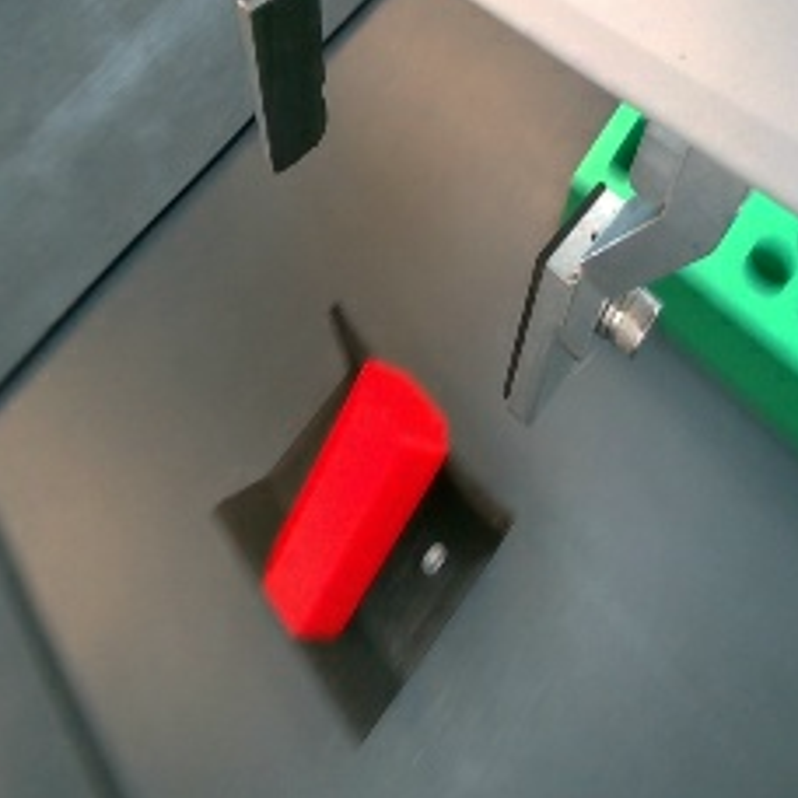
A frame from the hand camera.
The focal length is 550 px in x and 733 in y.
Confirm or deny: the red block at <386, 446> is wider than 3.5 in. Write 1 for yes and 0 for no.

0

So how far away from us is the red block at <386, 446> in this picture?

about 23 cm

